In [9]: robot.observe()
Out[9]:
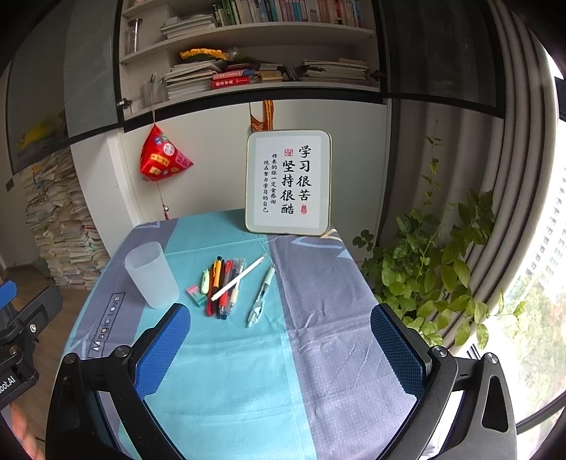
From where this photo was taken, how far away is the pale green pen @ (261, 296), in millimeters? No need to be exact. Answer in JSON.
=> {"estimate_mm": 344}
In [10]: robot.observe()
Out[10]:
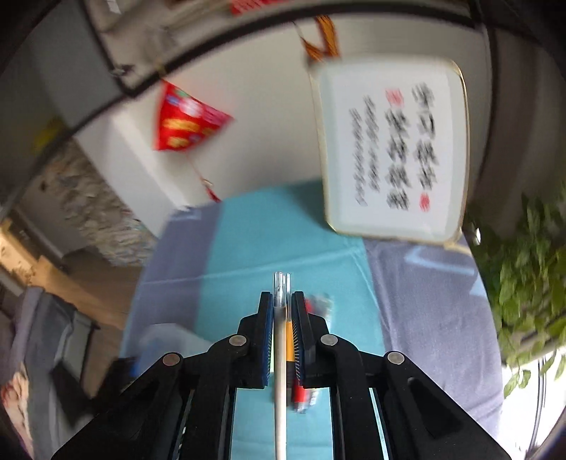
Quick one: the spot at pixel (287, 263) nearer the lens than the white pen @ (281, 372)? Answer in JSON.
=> {"estimate": false}
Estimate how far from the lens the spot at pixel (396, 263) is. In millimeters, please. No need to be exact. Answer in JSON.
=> {"estimate_mm": 250}
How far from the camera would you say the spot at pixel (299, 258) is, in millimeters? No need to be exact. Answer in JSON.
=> {"estimate_mm": 305}
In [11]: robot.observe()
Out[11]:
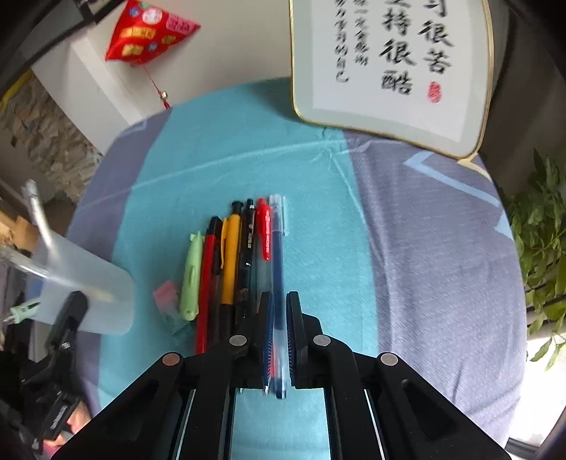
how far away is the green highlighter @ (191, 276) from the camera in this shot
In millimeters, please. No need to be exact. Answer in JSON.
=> {"estimate_mm": 141}
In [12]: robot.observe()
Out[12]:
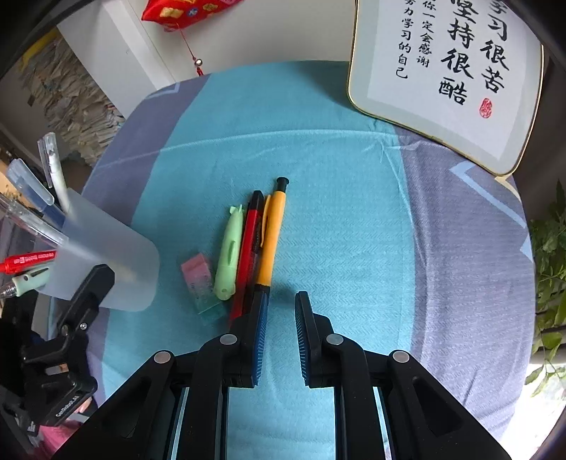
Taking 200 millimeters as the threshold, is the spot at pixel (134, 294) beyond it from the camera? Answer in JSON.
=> {"estimate": false}
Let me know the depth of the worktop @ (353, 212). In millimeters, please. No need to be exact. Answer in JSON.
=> {"estimate_mm": 146}
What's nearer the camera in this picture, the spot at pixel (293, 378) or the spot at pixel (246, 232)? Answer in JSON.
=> {"estimate": "spot at pixel (293, 378)"}
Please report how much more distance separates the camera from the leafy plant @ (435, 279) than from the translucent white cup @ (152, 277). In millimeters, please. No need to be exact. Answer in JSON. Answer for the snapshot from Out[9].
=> {"estimate_mm": 207}
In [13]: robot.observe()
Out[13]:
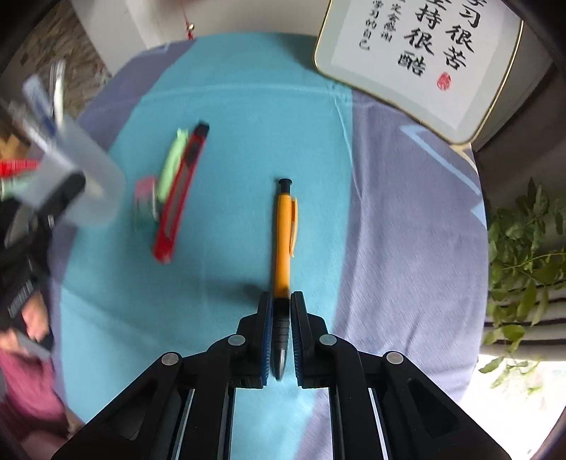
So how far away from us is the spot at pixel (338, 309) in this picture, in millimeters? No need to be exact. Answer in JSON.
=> {"estimate_mm": 130}
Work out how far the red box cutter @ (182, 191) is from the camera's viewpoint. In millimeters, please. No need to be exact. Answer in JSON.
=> {"estimate_mm": 149}
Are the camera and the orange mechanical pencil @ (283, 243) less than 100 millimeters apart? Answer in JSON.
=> {"estimate": false}
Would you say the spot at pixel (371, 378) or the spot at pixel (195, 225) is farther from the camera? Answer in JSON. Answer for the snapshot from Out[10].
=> {"estimate": "spot at pixel (195, 225)"}
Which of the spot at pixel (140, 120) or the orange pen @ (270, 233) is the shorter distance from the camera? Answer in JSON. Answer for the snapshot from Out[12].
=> {"estimate": "orange pen @ (270, 233)"}
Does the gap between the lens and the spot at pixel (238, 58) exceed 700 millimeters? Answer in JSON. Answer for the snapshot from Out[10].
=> {"estimate": false}
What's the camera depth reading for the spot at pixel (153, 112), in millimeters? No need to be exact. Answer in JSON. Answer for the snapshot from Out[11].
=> {"estimate_mm": 499}
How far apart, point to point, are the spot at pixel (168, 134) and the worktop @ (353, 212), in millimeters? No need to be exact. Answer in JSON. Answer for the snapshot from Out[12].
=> {"estimate_mm": 234}
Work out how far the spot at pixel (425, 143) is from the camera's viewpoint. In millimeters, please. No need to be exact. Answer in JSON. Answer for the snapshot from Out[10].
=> {"estimate_mm": 194}
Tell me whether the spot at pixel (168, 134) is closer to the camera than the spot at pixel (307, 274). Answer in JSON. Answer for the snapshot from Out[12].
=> {"estimate": false}
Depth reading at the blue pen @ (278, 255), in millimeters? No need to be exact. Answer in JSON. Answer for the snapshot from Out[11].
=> {"estimate_mm": 145}
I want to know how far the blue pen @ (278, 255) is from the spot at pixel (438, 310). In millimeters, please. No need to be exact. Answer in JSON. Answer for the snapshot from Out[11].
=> {"estimate_mm": 117}
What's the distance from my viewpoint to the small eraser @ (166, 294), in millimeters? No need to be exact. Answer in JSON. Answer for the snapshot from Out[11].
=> {"estimate_mm": 146}
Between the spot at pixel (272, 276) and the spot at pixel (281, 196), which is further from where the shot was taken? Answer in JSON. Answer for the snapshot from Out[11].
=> {"estimate": "spot at pixel (281, 196)"}
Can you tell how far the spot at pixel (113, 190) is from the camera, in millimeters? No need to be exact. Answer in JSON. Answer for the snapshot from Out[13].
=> {"estimate_mm": 141}
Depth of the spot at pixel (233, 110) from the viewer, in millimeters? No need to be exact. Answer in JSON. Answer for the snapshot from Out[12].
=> {"estimate_mm": 212}
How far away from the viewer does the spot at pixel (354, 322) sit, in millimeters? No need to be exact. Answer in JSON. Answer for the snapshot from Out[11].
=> {"estimate_mm": 123}
